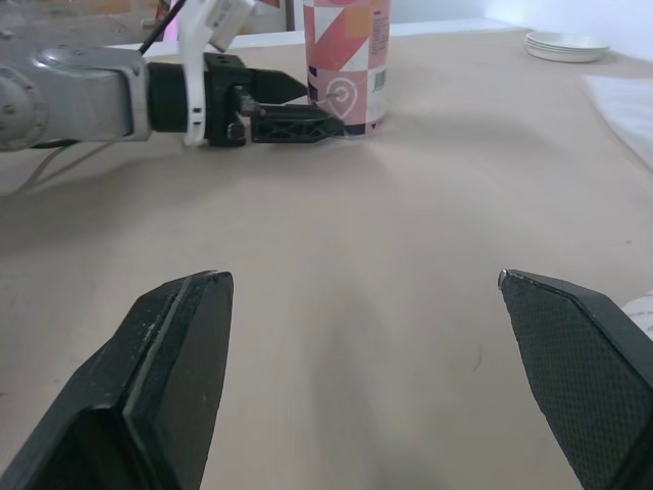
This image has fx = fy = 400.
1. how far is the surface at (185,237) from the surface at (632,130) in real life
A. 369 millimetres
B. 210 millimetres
A
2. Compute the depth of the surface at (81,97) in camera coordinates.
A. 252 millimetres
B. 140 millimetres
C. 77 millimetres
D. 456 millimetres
A
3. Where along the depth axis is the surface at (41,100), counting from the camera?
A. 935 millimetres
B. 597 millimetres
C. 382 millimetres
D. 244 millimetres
D
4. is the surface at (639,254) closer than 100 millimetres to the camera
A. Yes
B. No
B
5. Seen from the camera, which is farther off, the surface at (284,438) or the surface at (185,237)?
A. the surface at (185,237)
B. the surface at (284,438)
A
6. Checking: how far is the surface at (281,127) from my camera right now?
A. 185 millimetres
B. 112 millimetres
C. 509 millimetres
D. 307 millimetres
D
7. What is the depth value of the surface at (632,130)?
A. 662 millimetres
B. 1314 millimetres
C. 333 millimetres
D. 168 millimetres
C
